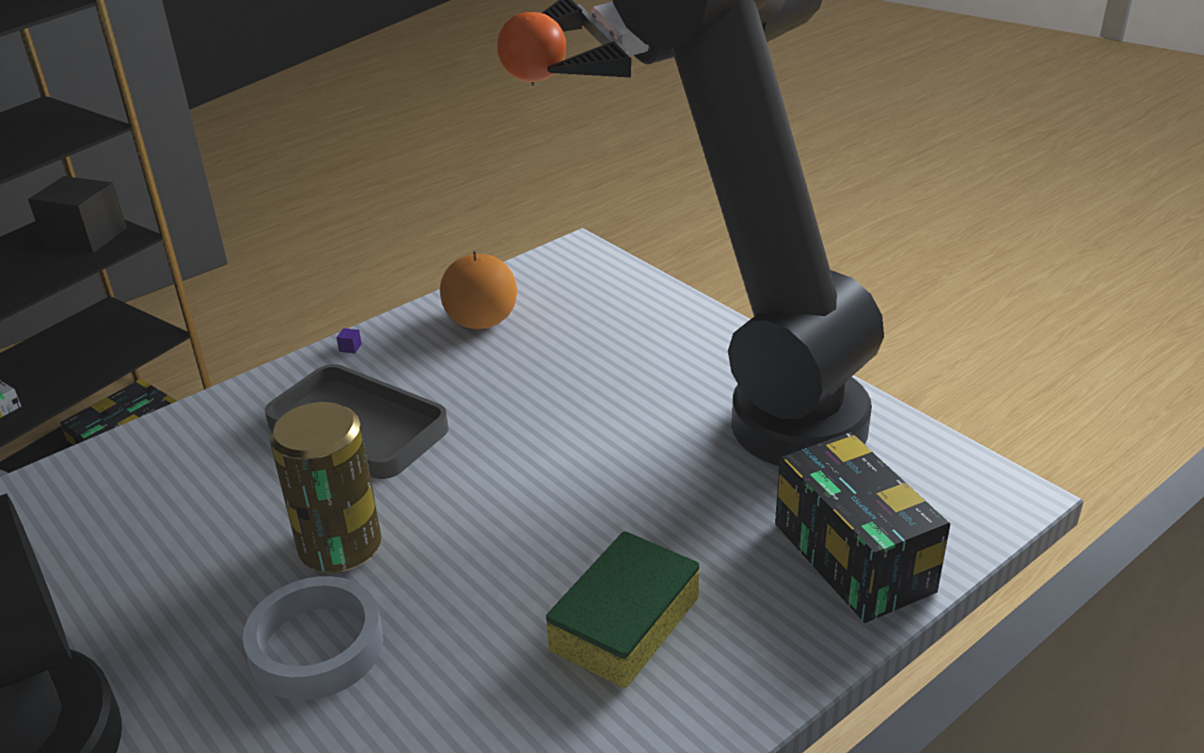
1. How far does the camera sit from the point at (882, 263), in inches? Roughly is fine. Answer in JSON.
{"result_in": 106}
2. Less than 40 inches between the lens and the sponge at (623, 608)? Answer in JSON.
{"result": true}
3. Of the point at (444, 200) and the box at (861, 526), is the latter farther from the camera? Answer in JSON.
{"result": false}
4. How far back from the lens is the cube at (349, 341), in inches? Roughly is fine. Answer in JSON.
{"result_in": 45}
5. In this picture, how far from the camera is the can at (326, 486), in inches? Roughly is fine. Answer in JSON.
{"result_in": 34}
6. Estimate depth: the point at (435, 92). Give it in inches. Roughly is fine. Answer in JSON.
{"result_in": 142}
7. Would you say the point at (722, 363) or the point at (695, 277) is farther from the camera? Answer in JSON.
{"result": "point at (695, 277)"}
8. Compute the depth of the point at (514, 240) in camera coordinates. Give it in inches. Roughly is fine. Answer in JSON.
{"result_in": 111}
